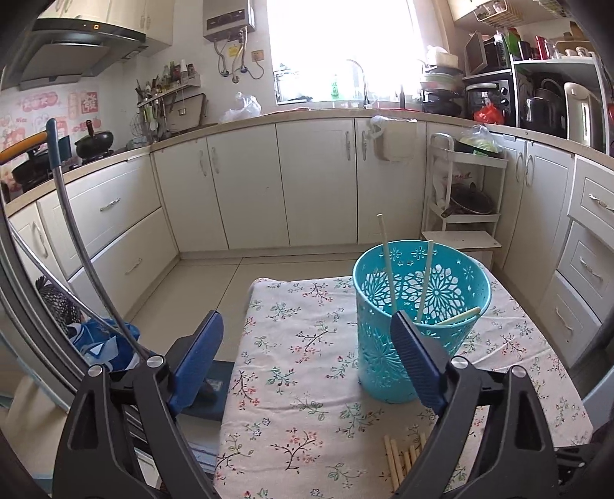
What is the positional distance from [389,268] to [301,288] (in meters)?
0.227

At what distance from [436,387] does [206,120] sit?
1.872m

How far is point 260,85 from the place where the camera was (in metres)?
1.343

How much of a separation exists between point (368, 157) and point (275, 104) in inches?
33.11

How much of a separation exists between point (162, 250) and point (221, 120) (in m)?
0.849

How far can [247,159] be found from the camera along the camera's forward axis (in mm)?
1101

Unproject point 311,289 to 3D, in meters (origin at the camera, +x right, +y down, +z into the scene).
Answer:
(0.012, 0.073, 0.433)

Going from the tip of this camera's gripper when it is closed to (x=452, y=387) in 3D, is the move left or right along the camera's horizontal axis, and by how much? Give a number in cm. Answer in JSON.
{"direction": "right", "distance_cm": 5.0}

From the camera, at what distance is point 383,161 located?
3.471 ft

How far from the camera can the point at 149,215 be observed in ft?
3.683

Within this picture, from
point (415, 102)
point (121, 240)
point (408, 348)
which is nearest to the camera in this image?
point (408, 348)

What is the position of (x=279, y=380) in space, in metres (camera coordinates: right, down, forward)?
(-0.034, 0.169, 0.271)

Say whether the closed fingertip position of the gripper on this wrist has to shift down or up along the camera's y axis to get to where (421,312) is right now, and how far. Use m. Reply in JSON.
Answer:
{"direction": "down", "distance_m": 0.034}

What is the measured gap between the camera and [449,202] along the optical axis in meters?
0.953

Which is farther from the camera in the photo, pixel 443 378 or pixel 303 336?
pixel 303 336

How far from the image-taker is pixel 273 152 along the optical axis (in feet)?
3.537

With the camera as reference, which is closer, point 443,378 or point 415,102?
point 443,378

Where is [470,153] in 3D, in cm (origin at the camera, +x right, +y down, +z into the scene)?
(69.4, -40.4, 75.7)

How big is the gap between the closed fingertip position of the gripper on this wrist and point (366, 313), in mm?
73

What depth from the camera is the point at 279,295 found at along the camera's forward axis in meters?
0.422

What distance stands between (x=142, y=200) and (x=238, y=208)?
560mm

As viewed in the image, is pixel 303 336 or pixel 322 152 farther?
pixel 322 152

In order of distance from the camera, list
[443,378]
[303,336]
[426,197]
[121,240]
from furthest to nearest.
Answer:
[426,197] → [121,240] → [303,336] → [443,378]

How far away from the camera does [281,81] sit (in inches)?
53.34

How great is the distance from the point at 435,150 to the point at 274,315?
1.024 meters

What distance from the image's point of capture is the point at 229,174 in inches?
44.98

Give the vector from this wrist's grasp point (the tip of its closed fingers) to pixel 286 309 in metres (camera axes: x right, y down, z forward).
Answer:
(-0.033, 0.067, 0.260)
